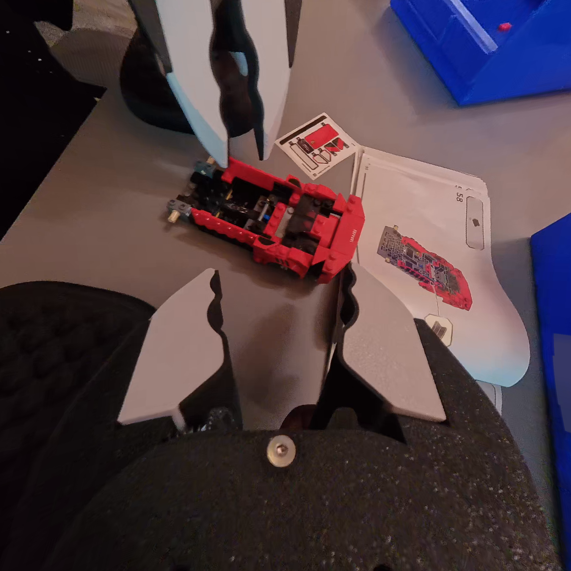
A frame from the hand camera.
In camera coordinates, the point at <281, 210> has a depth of 18.3 centimetres.
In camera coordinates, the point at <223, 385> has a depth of 7.1 centimetres.
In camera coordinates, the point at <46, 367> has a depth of 13.0 centimetres.
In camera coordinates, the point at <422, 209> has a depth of 21.4 centimetres.
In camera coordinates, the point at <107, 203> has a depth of 18.2 centimetres.
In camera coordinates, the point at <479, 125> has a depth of 26.1 centimetres.
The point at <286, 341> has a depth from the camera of 16.8 centimetres.
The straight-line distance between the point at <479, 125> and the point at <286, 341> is 31.5 centimetres.
